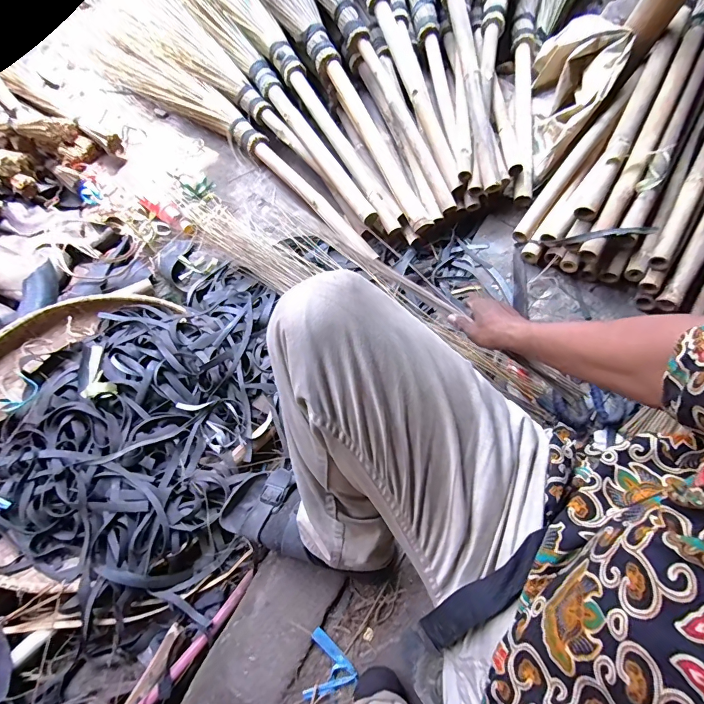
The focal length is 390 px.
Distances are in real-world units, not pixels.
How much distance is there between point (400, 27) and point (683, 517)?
42.95 inches

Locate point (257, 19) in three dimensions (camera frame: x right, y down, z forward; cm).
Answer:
(-23.5, -82.8, 97.2)

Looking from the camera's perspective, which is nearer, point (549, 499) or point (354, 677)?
point (549, 499)

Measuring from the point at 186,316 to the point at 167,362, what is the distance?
0.129m

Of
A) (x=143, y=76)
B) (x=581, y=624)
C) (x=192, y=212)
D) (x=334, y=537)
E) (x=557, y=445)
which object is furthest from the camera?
(x=143, y=76)

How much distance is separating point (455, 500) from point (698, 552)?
0.697ft

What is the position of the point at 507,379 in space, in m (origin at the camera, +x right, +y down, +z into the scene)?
(0.289, 0.052, 0.728)

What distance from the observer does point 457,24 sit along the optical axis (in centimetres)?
87.3

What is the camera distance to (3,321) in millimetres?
838

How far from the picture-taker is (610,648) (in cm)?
21.1

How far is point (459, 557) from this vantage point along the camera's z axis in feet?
1.259

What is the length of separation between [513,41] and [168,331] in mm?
1126

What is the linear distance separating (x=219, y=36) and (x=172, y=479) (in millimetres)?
1110

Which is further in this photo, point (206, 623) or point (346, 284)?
point (206, 623)

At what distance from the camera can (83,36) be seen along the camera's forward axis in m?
1.191

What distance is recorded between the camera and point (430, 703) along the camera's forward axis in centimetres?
48.1

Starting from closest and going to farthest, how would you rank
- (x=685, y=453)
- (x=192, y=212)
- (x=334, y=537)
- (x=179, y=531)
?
(x=685, y=453) → (x=334, y=537) → (x=179, y=531) → (x=192, y=212)

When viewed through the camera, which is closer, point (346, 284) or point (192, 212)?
point (346, 284)

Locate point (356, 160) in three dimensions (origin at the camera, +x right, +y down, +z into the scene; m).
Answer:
(0.010, -0.439, 0.894)

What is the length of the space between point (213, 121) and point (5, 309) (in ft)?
2.269

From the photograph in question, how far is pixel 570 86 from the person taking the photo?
2.886 ft

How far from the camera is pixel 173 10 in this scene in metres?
1.064

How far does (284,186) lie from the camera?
103.3cm
